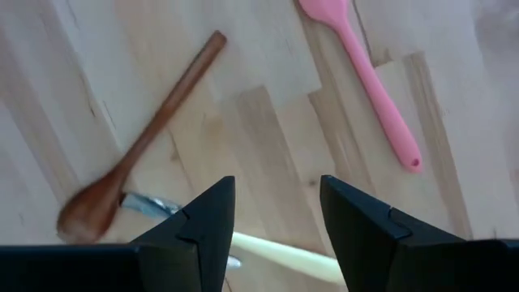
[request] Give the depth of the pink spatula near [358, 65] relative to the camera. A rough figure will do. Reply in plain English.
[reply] The pink spatula near [358, 65] sits about 21cm away.
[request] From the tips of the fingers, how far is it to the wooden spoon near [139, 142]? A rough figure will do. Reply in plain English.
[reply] Around 16cm to the wooden spoon near [139, 142].
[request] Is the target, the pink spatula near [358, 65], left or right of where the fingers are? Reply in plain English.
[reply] Right for the pink spatula near [358, 65].
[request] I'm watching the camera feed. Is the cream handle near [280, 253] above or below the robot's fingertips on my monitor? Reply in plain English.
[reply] The cream handle near [280, 253] appears below the robot's fingertips in the 2D image.
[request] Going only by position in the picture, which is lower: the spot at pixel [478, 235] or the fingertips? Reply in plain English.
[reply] The spot at pixel [478, 235] is lower in the picture.
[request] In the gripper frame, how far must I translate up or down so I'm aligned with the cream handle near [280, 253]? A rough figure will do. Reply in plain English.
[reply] Move the gripper 11cm down.
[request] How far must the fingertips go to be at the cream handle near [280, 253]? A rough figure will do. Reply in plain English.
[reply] About 14cm from the cream handle near [280, 253].
